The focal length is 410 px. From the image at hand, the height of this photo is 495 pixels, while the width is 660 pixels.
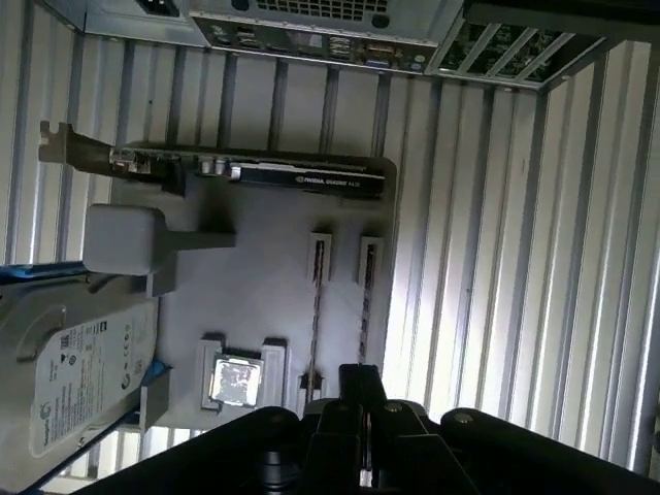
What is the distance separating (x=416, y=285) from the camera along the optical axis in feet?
1.012

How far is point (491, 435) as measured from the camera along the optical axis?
9.8 cm

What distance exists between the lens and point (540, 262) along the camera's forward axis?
0.306 m

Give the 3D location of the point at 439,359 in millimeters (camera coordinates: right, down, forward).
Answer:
(83, 82, 311)

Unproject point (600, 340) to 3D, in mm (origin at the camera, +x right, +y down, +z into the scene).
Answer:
(207, 68, 309)

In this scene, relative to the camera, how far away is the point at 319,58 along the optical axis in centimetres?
29.0

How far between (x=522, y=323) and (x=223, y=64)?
0.300 meters

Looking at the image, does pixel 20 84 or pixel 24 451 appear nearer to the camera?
pixel 24 451

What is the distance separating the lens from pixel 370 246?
28.3cm

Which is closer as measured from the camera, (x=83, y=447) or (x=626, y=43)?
(x=83, y=447)

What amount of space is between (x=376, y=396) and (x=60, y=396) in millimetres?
173

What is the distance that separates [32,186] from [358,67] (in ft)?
0.871

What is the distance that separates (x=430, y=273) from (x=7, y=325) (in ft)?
0.830

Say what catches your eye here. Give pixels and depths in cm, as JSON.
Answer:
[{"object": "processor chip", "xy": [234, 381], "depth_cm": 29.6}, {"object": "grey tray", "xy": [258, 258], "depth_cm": 30.3}, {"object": "metal bracket", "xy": [74, 150], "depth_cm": 19.2}, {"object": "silver hard drive", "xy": [71, 371], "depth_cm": 21.3}]

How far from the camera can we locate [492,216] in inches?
12.02

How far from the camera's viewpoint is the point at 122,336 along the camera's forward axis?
0.843 feet

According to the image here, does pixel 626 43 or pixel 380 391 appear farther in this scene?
pixel 626 43

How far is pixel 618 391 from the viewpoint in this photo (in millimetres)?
311
